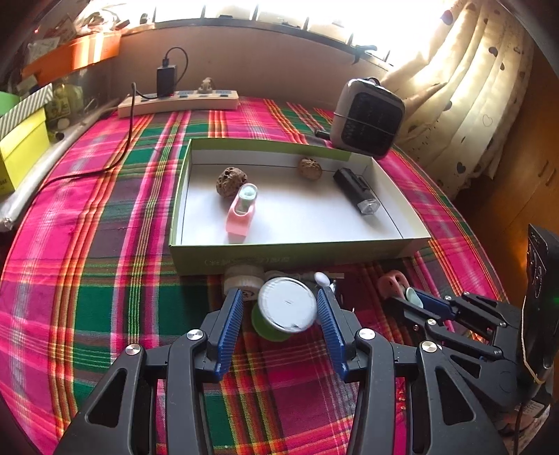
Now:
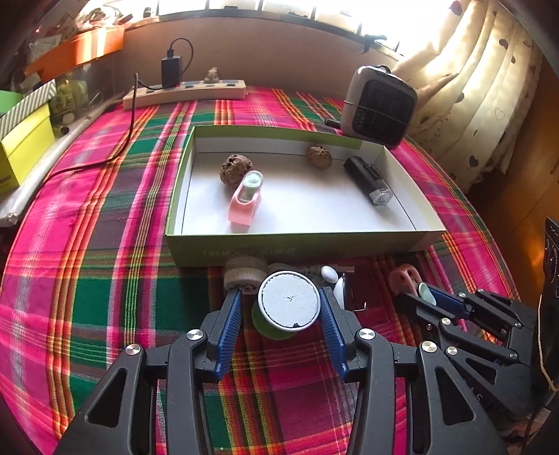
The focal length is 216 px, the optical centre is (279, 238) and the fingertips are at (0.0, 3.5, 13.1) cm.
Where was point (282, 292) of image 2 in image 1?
[281, 296]
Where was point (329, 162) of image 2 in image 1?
[320, 174]
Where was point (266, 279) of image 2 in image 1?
[264, 284]
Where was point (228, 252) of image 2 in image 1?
[228, 261]
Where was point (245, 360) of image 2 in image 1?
[245, 361]
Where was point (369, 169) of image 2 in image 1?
[358, 180]
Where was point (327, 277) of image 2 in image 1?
[320, 282]
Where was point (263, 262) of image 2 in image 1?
[260, 270]
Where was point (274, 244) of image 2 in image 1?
[270, 253]
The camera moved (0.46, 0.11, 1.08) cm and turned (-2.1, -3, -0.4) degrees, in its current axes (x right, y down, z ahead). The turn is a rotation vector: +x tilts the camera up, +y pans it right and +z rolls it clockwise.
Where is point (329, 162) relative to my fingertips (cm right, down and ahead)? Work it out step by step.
Match in image 1: (320, 174)
Lens distortion: small
With the camera's turn undone = (320, 174) rotated by (2.1, 3, 0.4) degrees = (333, 165)
Disparity in x = 333 − 329 = 4 px, too small to triangulate
Depth ≈ 22.1 cm
Right of the camera ≈ 5.5 cm
Down from the camera ≈ -8.3 cm
Offset = (right, down, depth) − fingertips = (5.5, -8.3, 22.1) − (0.0, 3.5, 13.1) = (5.5, -11.8, 9.0) cm
Between the fingers? no
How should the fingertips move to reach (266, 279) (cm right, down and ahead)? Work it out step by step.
Match in image 1: (264, 284)
Lens distortion: small
With the camera's turn undone = (264, 284) rotated by (2.1, 3, 0.4) degrees = (275, 276)
Disparity in x = 275 − 266 = 9 px, too small to triangulate
Depth ≈ 11.2 cm
Right of the camera = (x − centre x) × depth ÷ focal length = (266 − 279) × 11.2 ÷ 216 = -0.7 cm
Down from the camera = (y − centre y) × depth ÷ focal length = (279 − 238) × 11.2 ÷ 216 = 2.1 cm
Offset = (right, down, depth) − fingertips = (-0.7, 2.1, 11.2) − (0.0, 3.5, 13.1) = (-0.7, -1.4, -1.9) cm
Between the fingers? maybe
